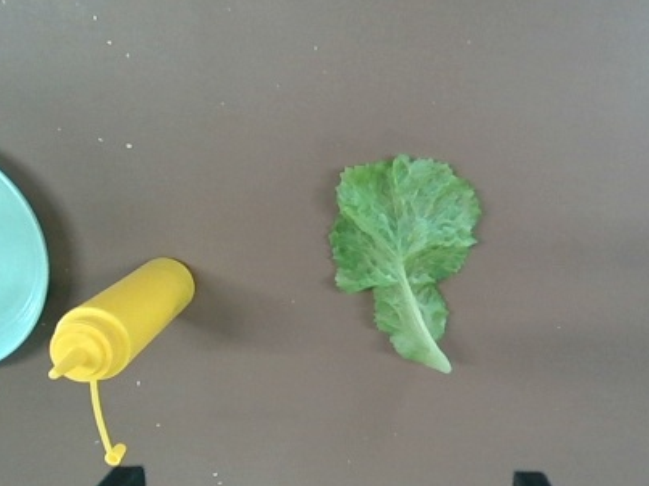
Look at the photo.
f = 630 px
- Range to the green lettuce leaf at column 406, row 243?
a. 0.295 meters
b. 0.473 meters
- b. 0.473 meters
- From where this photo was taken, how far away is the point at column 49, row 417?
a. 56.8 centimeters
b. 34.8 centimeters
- a. 56.8 centimeters
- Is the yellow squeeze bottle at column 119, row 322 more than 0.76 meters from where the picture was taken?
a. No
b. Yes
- a. No
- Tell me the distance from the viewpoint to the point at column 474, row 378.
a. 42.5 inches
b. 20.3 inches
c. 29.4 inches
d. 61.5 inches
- b. 20.3 inches
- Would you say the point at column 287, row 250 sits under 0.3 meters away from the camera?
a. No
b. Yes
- a. No
